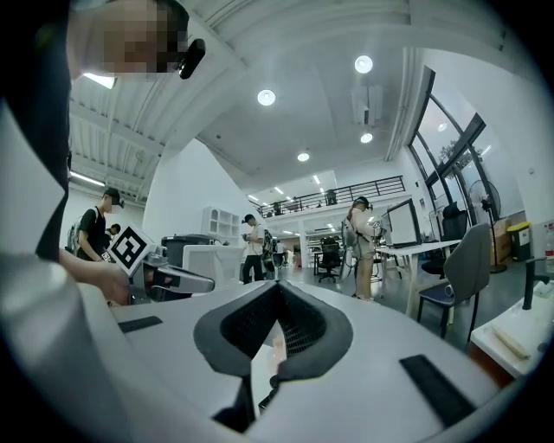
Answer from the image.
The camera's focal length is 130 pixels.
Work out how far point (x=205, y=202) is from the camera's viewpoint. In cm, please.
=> 300.1 cm
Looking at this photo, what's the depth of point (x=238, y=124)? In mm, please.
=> 4562 mm
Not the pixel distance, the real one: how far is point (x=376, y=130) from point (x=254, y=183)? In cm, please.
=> 708.3 cm
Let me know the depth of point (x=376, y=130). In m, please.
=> 4.081 m
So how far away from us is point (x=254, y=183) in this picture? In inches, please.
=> 317.8 in
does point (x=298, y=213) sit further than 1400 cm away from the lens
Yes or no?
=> no
